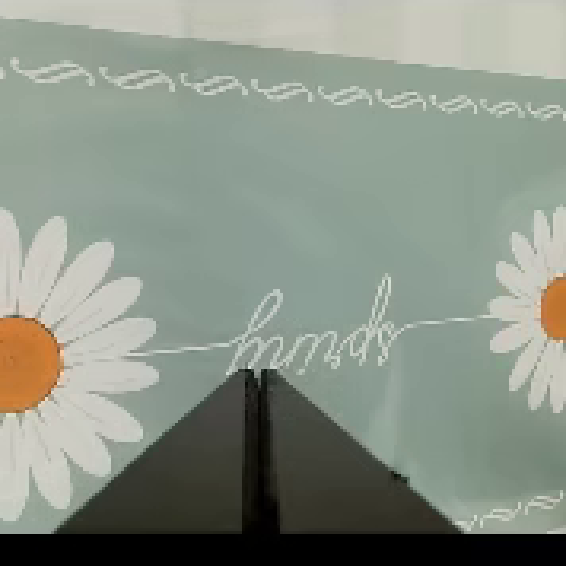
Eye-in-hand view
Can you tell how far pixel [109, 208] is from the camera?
310 mm.
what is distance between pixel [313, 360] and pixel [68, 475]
123 mm.
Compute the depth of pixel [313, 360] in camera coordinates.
365 mm.
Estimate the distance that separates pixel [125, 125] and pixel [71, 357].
97 mm.
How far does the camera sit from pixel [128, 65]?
310 mm.
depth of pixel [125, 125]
312 mm.
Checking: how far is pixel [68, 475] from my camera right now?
308 mm.
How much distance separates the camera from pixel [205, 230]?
333 mm.
